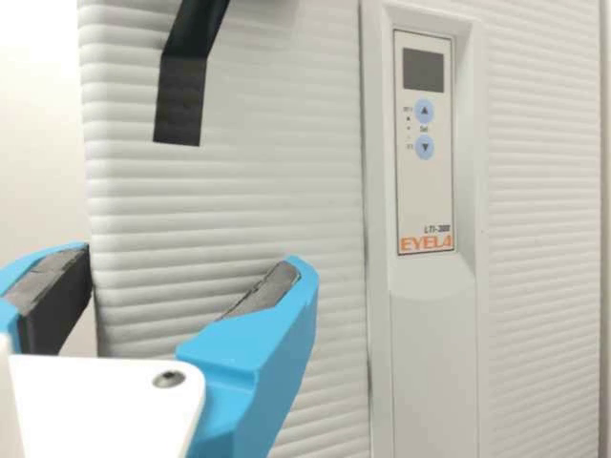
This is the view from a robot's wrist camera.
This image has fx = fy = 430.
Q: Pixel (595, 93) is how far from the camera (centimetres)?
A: Around 36.6 cm.
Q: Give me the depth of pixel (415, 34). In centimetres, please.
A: It's 27.9 cm away.
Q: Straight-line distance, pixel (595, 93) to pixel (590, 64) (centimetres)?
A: About 2.5 cm apart.
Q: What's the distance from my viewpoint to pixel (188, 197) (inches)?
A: Somewhere near 8.7 in.
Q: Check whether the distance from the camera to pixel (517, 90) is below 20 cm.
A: no
